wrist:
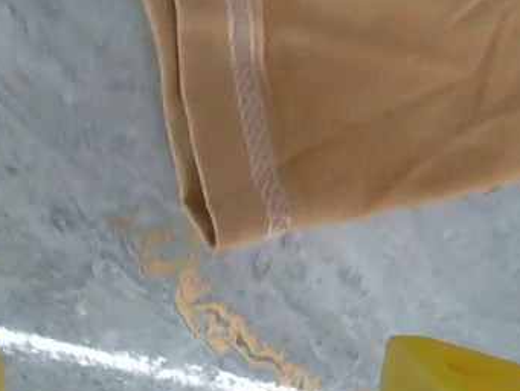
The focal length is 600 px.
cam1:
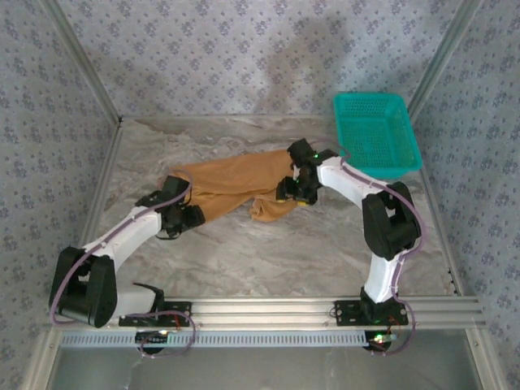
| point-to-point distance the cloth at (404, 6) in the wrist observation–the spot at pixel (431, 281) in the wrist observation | 7 cm |
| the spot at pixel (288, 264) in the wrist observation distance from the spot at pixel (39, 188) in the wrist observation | 6 cm |
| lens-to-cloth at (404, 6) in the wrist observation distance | 14 cm |
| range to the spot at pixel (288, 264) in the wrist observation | 15 cm |
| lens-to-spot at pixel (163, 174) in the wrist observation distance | 13 cm |
